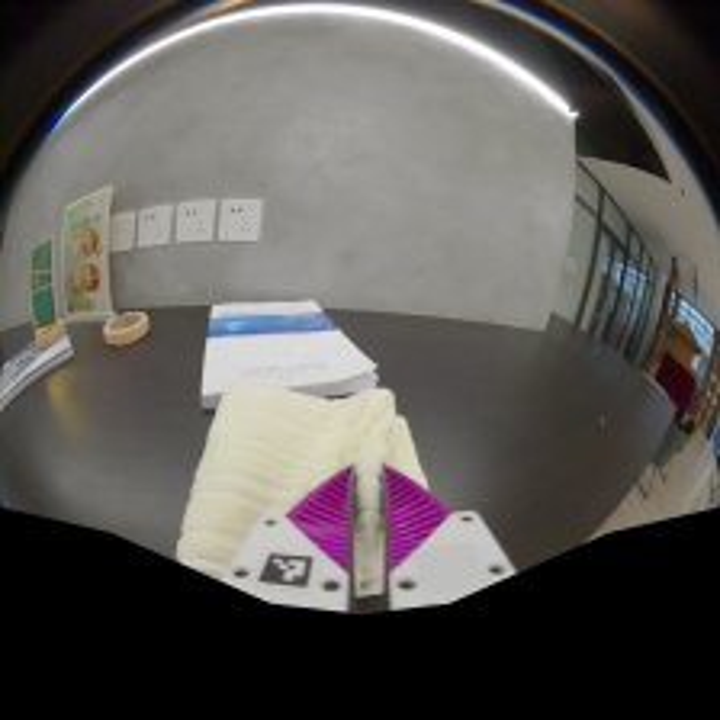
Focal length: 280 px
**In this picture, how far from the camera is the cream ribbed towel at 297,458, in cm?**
20.0cm

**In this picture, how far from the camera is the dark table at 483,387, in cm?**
41.0cm

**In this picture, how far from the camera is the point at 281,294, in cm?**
57.8cm

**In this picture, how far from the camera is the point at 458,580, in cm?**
5.9cm

